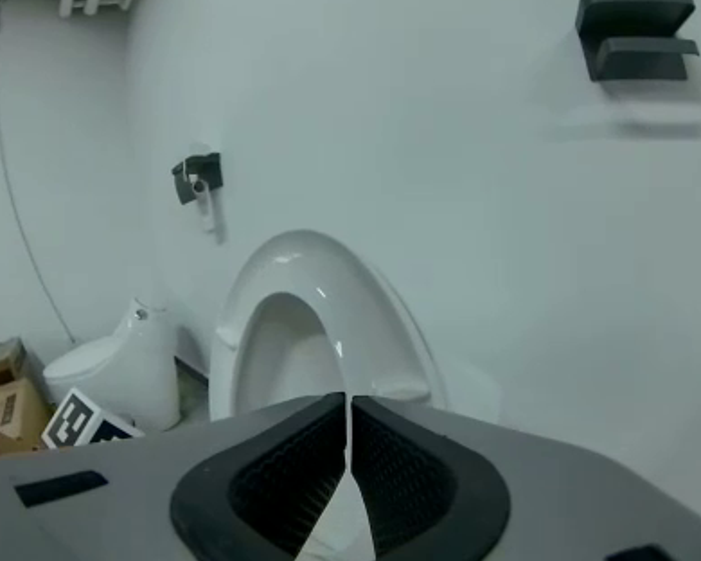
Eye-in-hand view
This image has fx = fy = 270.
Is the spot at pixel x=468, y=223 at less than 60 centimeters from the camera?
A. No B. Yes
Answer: B
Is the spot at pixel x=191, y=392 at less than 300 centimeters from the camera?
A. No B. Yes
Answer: B
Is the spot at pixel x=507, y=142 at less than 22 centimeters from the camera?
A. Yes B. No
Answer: B
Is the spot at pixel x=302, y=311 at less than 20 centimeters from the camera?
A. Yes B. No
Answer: B
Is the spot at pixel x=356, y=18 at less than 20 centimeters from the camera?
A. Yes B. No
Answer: B
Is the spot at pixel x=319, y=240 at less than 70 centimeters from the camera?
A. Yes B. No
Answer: A
